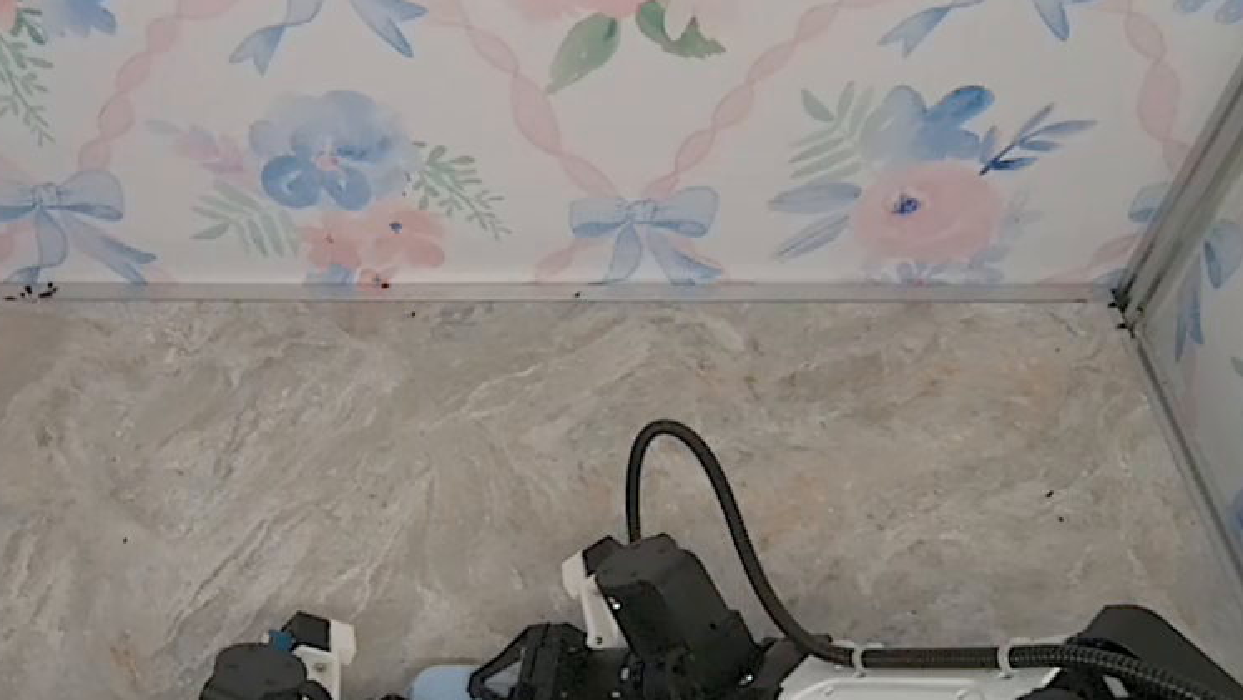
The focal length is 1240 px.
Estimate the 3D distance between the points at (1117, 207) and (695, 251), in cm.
40.8
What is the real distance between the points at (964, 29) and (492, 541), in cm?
59.0
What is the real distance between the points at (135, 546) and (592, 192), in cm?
53.3
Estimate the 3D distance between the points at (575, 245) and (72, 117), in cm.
48.7
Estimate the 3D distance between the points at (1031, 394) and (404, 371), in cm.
58.8
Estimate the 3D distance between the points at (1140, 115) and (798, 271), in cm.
33.0
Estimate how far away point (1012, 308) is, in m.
1.234
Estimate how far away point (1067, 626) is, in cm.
100.5
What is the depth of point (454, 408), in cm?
114.9
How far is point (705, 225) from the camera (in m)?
1.218
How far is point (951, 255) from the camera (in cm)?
125.5
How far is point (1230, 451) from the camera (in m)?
1.122
